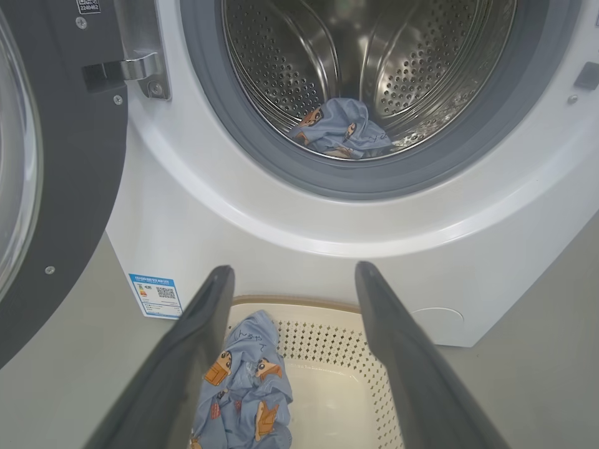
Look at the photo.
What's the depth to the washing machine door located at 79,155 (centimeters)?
Depth: 20.6 centimeters.
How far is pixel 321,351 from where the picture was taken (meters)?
Estimated at 0.429 meters.
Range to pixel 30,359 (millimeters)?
Estimated at 418 millimeters.
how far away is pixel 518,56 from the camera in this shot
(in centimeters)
About 25.1 centimeters.
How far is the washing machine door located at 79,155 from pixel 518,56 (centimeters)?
35.4 centimeters or so.
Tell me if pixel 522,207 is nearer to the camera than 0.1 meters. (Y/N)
N
